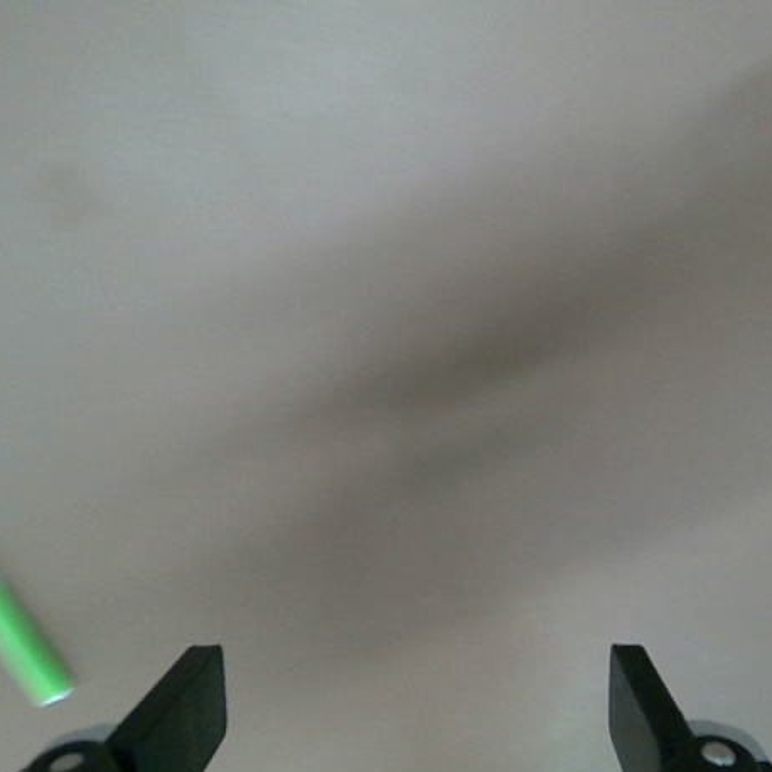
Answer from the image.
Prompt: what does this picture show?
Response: it shows two dark gripper fingers in front of a shadowy, light grey surface, with part of a bright green rod-shaped thing at the left.

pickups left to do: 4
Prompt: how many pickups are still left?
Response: 4 pickups

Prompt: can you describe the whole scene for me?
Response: a plain, pale greyish surface fills most of the view, with soft blurry shadows running diagonally across it. the end of a bright green cylindrical object pokes in at the lower left edge. two black gripper fingers show at the bottom, one on the left and one on the right.

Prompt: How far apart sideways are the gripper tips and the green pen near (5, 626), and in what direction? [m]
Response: Left 0.309 m

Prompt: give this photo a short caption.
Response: a gripper over a mostly bare pale surface with a green stick-like object at the edge.

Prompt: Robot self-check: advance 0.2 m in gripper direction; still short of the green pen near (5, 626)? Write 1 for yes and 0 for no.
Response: 1

